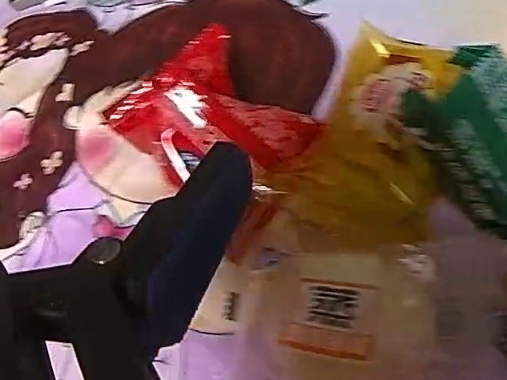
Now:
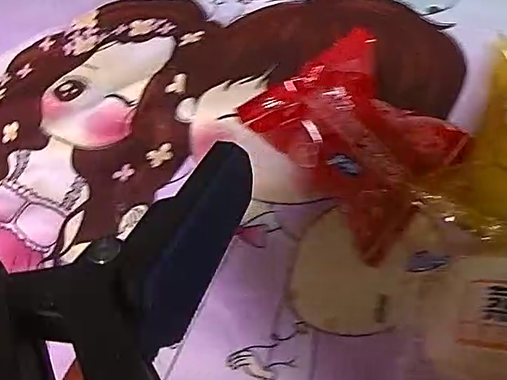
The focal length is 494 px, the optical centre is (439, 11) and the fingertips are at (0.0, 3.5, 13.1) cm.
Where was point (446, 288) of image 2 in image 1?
[278, 287]
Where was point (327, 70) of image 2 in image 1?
[179, 69]
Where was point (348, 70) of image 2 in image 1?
[196, 68]
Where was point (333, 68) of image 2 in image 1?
[184, 67]
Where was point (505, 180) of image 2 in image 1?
[349, 174]
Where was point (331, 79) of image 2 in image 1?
[180, 78]
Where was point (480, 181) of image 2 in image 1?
[324, 175]
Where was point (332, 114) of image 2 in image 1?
[178, 112]
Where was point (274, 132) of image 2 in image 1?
[134, 133]
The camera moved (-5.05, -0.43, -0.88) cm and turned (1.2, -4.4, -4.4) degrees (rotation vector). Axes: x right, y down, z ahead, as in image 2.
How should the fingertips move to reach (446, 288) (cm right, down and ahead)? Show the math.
Same point in image 1: (278, 287)
Lens distortion: too large to triangulate
Depth ~ 14.4 cm
Right of the camera ~ 0.2 cm
Down from the camera ~ 9.1 cm
Offset = (right, down, depth) - fingertips = (0.2, 9.1, 14.4) - (0.0, 3.5, 13.1) = (0.2, 5.6, 1.3) cm
Between the fingers? no
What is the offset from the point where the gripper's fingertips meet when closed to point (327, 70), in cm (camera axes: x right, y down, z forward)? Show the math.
Same point in image 1: (179, 69)
Lens distortion: too large to triangulate
Depth ~ 20.6 cm
Right of the camera = (x - centre x) * depth / focal length = (327 - 439) * 20.6 / 494 = -4.7 cm
Down from the camera = (y - centre y) * depth / focal length = (70 - 11) * 20.6 / 494 = 2.5 cm
Offset = (right, down, depth) - fingertips = (-4.7, 2.5, 20.6) - (0.0, 3.5, 13.1) = (-4.7, -1.0, 7.5) cm
Between the fingers? no
